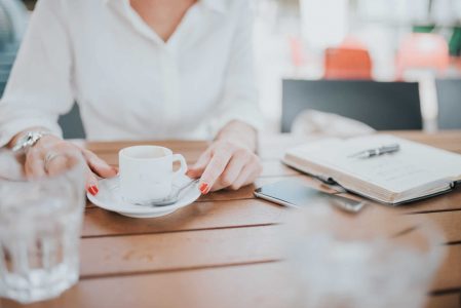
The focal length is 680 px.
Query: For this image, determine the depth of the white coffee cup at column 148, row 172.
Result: About 0.713 metres.
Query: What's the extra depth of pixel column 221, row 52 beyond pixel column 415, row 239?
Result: About 0.565 metres.
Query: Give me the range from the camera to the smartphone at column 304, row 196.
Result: About 0.783 metres.
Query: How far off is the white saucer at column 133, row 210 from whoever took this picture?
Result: About 0.701 metres.
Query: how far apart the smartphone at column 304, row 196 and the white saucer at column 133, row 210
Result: About 0.202 metres.
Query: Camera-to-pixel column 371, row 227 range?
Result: About 0.589 metres.
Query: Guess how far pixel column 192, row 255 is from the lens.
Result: About 0.663 metres.
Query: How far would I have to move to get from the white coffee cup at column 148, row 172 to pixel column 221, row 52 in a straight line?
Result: About 0.460 metres.
